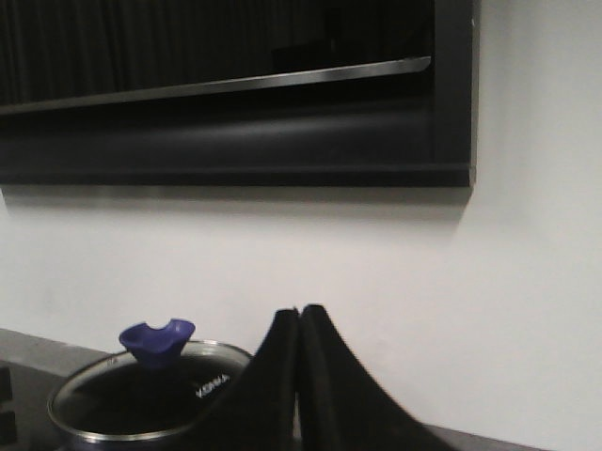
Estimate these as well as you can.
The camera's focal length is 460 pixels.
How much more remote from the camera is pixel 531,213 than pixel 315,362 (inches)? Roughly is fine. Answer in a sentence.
Pixel 531,213 is farther from the camera than pixel 315,362 by 16 inches.
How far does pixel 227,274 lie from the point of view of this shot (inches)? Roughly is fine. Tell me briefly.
The camera depth at pixel 227,274 is 27 inches.
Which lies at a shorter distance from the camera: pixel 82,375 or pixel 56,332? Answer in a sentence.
Between pixel 82,375 and pixel 56,332, the one closer to the camera is pixel 82,375.
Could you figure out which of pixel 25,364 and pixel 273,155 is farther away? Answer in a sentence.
Of pixel 25,364 and pixel 273,155, the one farther from the camera is pixel 25,364.
